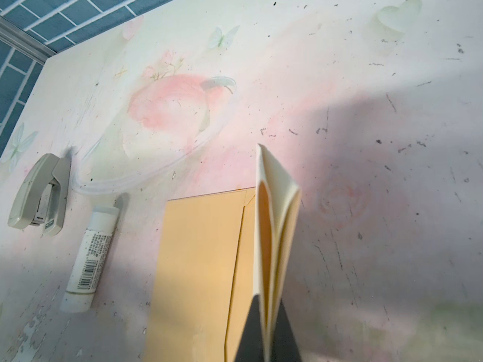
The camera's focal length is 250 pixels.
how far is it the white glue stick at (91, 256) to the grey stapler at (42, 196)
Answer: 15 centimeters or so.
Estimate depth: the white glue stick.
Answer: 25 centimeters.
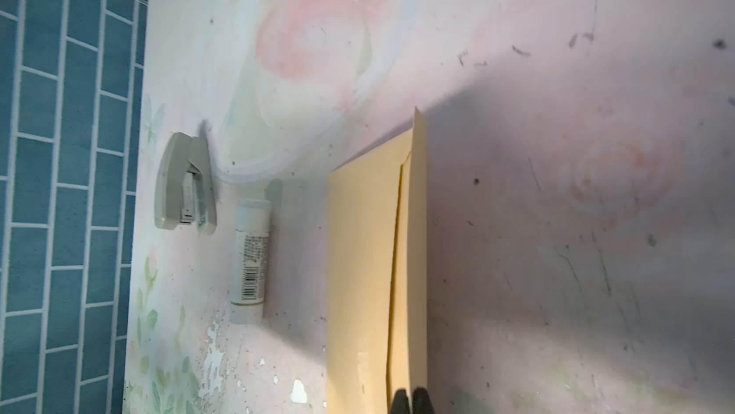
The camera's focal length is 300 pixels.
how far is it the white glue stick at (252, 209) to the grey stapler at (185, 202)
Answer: 12 centimeters or so.
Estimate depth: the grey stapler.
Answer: 31 centimeters.
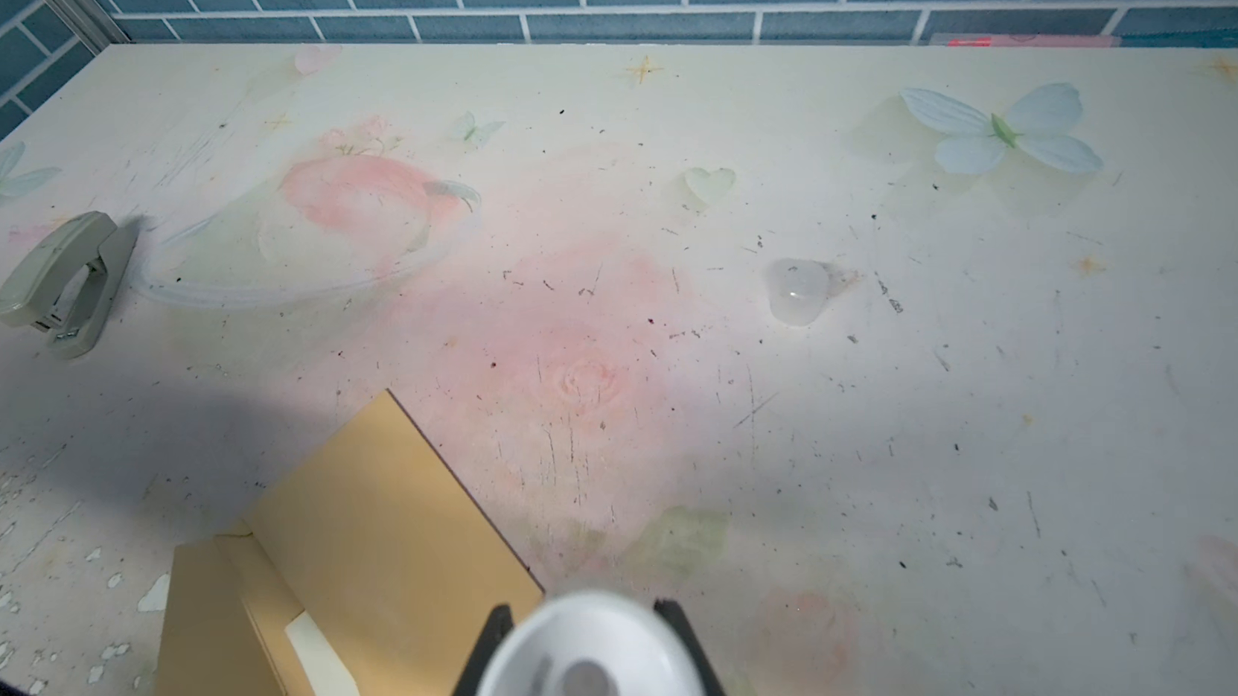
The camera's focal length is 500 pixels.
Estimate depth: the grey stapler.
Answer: 37 centimeters.
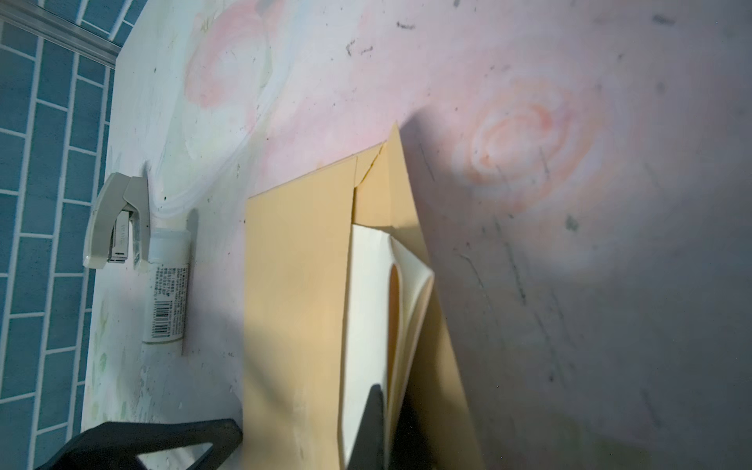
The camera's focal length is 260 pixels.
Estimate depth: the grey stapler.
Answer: 28 centimeters.
